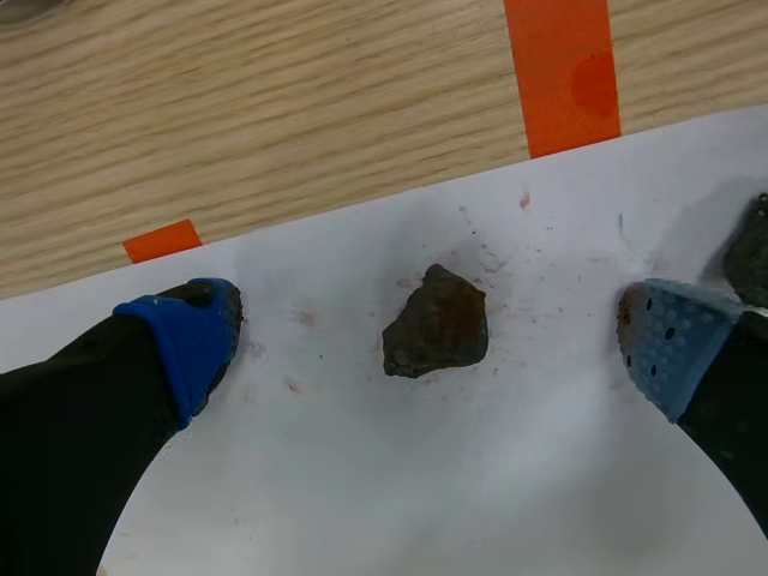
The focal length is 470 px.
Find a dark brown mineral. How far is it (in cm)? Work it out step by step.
Position in the image: (438, 333)
Edges: (431, 267), (437, 369)
Apparent size = sqrt((437 - 431)^2 + (369 - 267)^2) = 102 px
Actual size ≈ 2.5 cm
Distance from the camera = focal length * actual size / apparent size = 470 * 2.5 / 102 = 11.5 cm
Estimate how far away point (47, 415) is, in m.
0.061
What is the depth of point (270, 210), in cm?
11.5
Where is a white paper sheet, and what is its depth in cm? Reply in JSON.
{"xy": [523, 462], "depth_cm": 13.7}
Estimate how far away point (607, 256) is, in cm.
11.4
